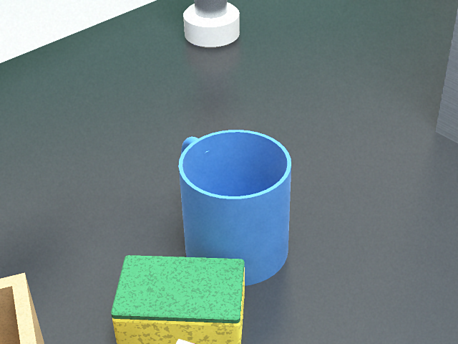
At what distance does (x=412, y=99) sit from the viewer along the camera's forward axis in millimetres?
818

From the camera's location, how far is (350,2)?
1008mm

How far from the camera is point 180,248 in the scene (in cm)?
64.4

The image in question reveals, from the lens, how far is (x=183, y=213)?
601 millimetres

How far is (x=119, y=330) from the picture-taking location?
551mm

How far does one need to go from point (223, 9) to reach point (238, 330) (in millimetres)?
479

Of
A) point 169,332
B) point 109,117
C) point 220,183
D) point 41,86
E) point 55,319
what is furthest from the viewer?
point 41,86

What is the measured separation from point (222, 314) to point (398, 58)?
47.2 centimetres

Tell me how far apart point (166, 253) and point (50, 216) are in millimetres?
121

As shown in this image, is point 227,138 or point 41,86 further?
point 41,86

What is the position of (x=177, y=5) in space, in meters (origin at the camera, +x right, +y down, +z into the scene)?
(-0.071, -0.226, 1.013)

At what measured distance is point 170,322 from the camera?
0.542m

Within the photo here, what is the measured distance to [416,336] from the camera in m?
0.564

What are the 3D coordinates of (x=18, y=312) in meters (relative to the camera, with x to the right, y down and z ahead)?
(-0.140, 0.093, 0.493)

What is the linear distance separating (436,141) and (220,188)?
0.247 meters

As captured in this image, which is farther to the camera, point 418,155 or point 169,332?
point 418,155

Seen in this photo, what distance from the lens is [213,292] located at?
1.817ft
